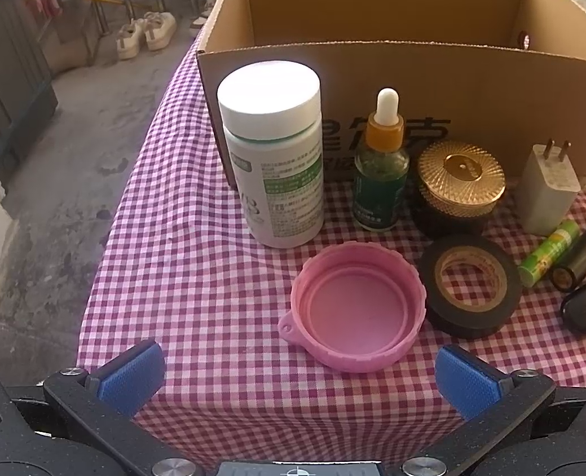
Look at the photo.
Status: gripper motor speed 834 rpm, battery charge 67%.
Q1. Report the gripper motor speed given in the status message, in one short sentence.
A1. The gripper motor speed is 834 rpm.

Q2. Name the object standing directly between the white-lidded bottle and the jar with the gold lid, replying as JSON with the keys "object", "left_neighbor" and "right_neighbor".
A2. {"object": "dropper bottle", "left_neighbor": "white-lidded bottle", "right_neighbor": "jar with gold lid"}

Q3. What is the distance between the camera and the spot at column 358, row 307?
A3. ~230 mm

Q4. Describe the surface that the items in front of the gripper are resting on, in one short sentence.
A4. They are on a surface covered with a purple and white checkered cloth.

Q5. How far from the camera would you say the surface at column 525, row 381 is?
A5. ~85 mm

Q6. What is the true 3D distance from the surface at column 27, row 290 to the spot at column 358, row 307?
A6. ~846 mm

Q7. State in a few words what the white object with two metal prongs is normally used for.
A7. Charging electronic devices

